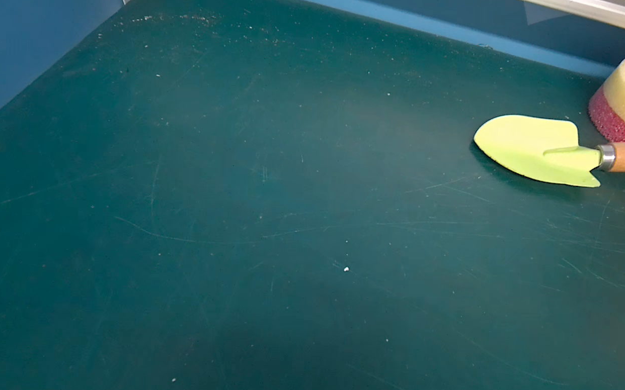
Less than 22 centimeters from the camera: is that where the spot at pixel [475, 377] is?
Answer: Yes.
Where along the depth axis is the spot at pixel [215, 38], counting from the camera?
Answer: Roughly 31.9 centimeters.
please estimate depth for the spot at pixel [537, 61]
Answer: 35.0 centimeters, roughly.
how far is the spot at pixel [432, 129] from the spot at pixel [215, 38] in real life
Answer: It comes to 20.2 centimeters.
